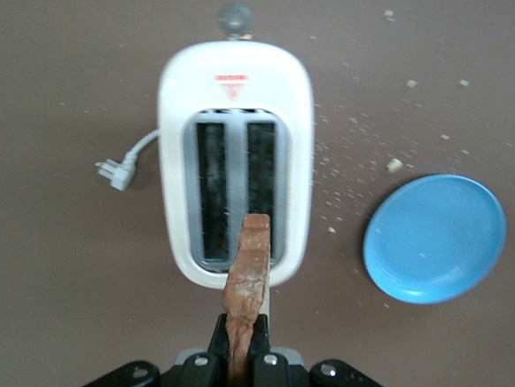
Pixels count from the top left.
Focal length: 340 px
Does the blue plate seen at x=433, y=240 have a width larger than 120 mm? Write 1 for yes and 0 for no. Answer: 1
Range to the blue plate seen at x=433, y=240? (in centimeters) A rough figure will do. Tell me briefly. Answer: The blue plate seen at x=433, y=240 lies at roughly 50 cm from the camera.
